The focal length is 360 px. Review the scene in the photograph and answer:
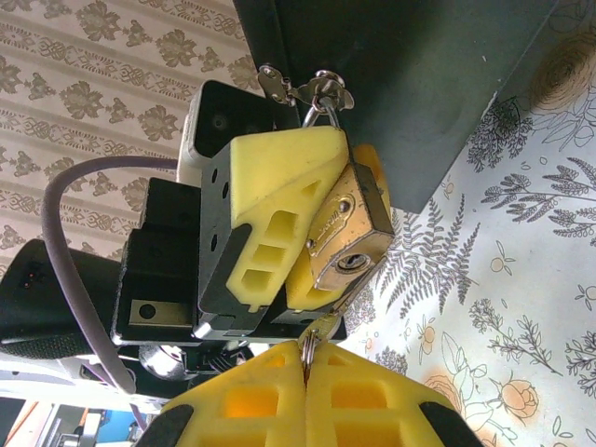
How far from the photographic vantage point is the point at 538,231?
0.17 metres

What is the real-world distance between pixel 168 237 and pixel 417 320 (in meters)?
0.18

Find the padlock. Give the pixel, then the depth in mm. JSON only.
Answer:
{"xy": [349, 228], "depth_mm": 96}

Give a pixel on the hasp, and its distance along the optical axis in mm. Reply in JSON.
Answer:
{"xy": [316, 88], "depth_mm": 136}

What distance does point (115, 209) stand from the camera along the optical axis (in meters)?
0.70

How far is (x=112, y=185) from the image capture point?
69.3cm

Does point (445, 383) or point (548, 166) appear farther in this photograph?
point (445, 383)

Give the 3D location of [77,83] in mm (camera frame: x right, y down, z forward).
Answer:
(-402, -252, 649)

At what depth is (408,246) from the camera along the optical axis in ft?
0.93

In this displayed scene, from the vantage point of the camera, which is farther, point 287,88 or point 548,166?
point 548,166

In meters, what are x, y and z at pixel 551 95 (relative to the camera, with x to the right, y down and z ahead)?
(0.131, -0.067, 0.188)

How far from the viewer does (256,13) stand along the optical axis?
113 mm

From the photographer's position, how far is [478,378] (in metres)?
0.19

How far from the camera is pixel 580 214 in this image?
0.16 m

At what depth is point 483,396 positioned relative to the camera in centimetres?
18.2

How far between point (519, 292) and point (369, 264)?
0.12 m

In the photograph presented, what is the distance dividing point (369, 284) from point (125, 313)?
0.769ft

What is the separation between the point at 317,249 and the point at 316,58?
7.0 cm

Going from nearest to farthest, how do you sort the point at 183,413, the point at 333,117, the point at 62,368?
the point at 183,413 < the point at 333,117 < the point at 62,368

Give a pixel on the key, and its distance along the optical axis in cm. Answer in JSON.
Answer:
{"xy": [308, 349], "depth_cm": 8.3}
